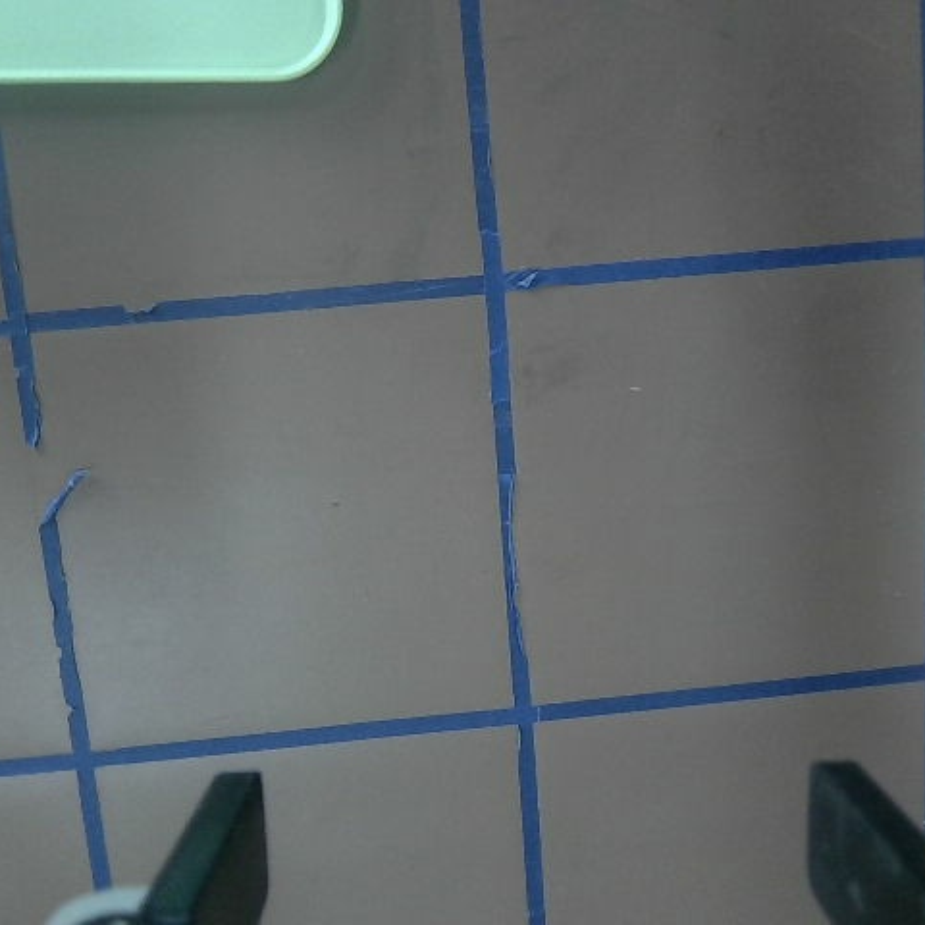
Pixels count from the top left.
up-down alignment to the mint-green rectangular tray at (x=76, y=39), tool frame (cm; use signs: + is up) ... 23.4
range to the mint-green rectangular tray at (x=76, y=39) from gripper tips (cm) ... 42.7
